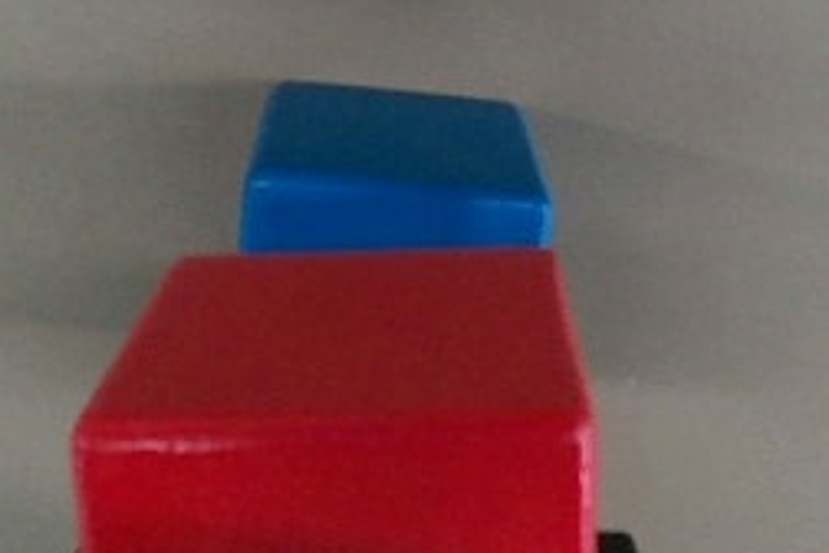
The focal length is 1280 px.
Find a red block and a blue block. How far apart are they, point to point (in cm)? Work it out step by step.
Red block: pixel (333, 452), depth ≈ 12.1 cm
Blue block: pixel (356, 166), depth ≈ 21.0 cm
Offset across the image ≈ 2.5 cm
Depth offset = 21.0 - 12.1 = 8.9 cm
Straight-line distance = √(offset across the image² + depth offset²) = √(2.5² + 8.9²) = 9.2 cm
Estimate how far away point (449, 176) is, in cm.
21.2
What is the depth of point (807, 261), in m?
0.26
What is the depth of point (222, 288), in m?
0.16
